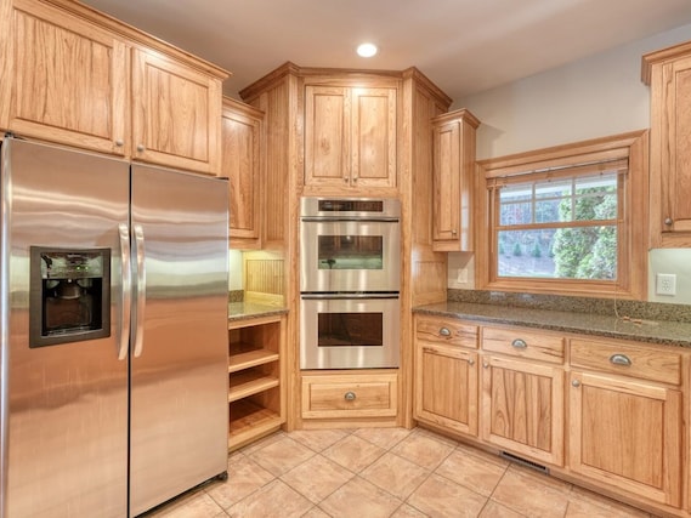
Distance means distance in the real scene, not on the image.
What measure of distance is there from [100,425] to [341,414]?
148 cm

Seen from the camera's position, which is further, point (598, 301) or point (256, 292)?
point (256, 292)

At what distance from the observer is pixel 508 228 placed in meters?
2.70

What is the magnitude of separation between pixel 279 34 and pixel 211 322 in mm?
1757

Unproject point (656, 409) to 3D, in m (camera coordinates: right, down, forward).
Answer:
(1.50, 0.72, 1.63)

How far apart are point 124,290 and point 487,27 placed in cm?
241

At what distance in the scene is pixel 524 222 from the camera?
264 centimetres

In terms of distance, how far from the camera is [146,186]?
1639 mm

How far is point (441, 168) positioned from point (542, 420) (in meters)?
1.82

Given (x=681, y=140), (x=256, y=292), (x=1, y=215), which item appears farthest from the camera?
(x=256, y=292)

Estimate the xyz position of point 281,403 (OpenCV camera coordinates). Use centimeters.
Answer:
(-46, 103, 248)

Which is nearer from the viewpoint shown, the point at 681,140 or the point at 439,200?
the point at 681,140

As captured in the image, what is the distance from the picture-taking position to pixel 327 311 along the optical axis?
97.8 inches

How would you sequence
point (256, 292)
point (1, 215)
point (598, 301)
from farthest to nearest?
1. point (256, 292)
2. point (598, 301)
3. point (1, 215)

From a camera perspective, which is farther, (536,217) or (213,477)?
(536,217)

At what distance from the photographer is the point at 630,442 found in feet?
5.57

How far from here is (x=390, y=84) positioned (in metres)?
2.51

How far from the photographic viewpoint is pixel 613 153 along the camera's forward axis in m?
2.21

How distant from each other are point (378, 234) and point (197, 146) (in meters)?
1.28

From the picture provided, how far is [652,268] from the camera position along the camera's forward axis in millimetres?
2097

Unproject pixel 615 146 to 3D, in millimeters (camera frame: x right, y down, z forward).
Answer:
(1740, -728, 2195)

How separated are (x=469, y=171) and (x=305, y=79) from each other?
1.41 meters

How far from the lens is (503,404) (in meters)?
2.10
